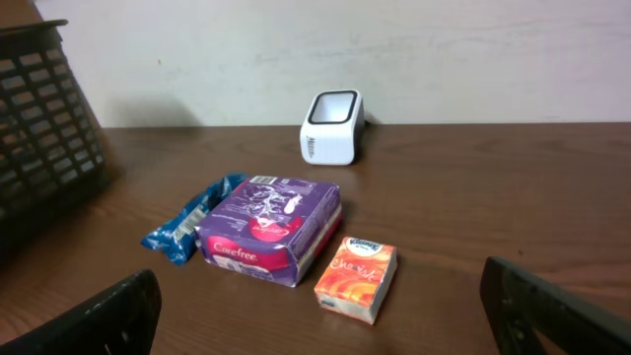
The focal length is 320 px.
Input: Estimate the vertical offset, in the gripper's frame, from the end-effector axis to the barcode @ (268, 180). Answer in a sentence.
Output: The up/down move of the end effector in its own frame that lines it up with the barcode @ (268, 180) is 0.096 metres down.
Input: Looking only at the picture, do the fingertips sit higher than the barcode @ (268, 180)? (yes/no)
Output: No.
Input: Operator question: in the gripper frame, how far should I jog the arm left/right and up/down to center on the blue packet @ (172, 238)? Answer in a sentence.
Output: To line the gripper up with the blue packet @ (172, 238) in its own frame, it should move 0.164 metres left and 0.146 metres down.
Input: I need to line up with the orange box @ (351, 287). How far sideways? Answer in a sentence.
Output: Laterally, the orange box @ (351, 287) lies away from the gripper tips by 0.032 metres right.
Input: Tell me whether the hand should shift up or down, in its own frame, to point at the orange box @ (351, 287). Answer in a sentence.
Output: In the gripper's frame, the vertical direction toward the orange box @ (351, 287) is down.
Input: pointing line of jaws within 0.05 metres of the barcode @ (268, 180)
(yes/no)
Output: No.
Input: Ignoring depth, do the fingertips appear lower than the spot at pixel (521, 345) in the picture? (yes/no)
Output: No.
